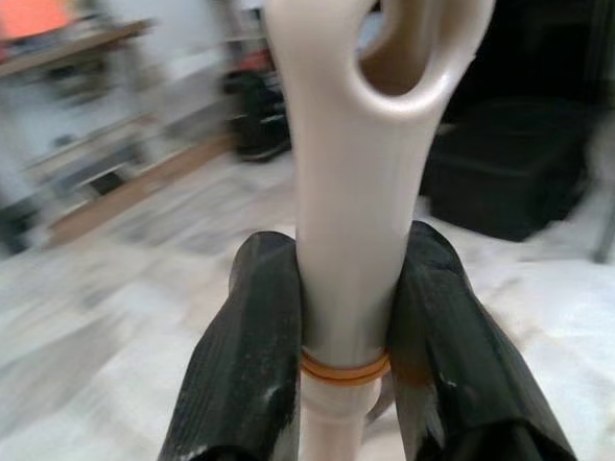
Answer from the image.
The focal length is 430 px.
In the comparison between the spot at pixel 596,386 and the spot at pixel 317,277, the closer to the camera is the spot at pixel 317,277.
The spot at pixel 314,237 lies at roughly 7.5 centimetres from the camera.
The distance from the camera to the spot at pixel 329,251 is 7.3 centimetres.
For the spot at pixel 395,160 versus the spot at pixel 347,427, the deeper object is the spot at pixel 347,427.
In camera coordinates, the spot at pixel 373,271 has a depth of 7.5 centimetres.
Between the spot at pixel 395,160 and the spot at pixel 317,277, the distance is 2.6 centimetres.
